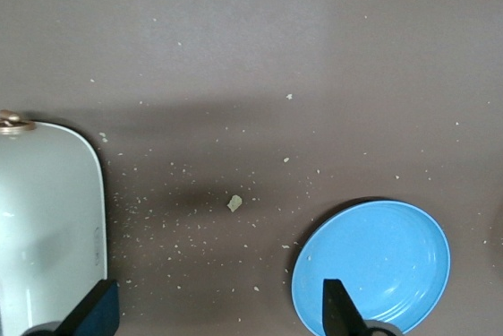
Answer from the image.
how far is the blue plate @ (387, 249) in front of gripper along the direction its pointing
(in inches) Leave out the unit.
10.0
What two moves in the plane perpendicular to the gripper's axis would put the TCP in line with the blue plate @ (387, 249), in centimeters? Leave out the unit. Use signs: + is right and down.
(18.6, 7.6)
